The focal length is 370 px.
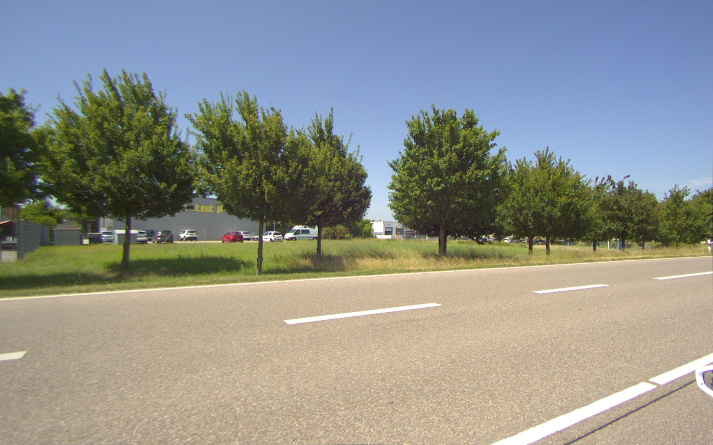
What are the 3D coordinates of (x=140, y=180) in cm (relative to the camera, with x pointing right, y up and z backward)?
(-937, 184, -1563)

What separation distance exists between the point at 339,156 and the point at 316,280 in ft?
42.1

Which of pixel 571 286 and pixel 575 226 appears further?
pixel 575 226

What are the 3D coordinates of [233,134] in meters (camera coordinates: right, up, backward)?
(-4.54, 3.15, -13.16)

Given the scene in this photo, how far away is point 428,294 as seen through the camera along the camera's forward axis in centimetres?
755

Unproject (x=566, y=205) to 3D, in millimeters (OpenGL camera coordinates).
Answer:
(13059, 1201, -23015)

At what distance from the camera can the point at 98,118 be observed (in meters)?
14.9

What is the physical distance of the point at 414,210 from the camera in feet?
67.6

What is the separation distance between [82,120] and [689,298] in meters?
20.6

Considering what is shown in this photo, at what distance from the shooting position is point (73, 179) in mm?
13971

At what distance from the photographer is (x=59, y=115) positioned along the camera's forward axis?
14.6 m

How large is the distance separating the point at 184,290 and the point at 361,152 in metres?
14.3

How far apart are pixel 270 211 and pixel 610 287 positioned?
1074 cm

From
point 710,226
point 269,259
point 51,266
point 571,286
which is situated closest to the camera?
point 571,286

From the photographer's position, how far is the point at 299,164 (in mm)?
14095

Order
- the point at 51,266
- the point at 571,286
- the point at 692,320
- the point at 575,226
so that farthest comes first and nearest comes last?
the point at 575,226, the point at 51,266, the point at 571,286, the point at 692,320

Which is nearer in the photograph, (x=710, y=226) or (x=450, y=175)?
(x=450, y=175)

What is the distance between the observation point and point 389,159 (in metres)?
20.9

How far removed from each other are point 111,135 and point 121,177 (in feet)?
5.83

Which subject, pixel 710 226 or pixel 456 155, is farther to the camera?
pixel 710 226

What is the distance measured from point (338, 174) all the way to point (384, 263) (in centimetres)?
726

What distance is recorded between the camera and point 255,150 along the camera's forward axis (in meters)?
13.0

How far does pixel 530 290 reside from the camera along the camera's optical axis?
8.51 metres
